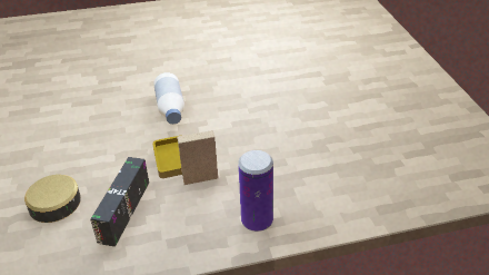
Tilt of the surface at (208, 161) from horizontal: 90 degrees
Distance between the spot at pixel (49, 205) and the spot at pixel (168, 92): 32.5 cm
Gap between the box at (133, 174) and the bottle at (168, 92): 14.7 cm
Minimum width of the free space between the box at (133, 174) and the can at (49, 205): 6.5 cm
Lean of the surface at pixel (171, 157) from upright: 90 degrees
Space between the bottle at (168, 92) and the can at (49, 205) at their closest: 21.5 cm
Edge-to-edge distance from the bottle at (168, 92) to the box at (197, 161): 14.4 cm
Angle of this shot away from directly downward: 50 degrees
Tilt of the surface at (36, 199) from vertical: 89 degrees
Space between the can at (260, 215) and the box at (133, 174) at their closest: 18.1 cm
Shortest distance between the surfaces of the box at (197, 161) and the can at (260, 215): 9.4 cm
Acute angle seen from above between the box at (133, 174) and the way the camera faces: 15 degrees
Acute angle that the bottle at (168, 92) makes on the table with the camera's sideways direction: 76 degrees
